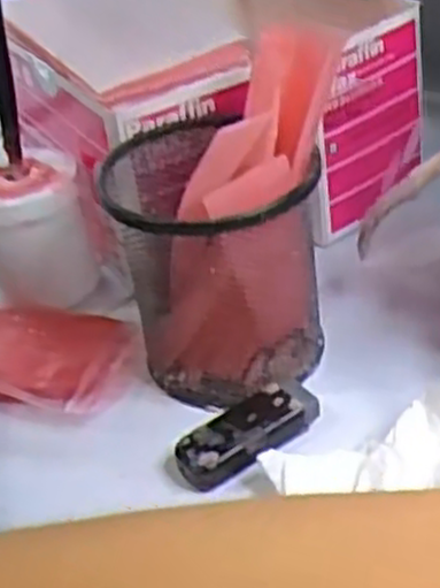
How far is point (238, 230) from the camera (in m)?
0.352
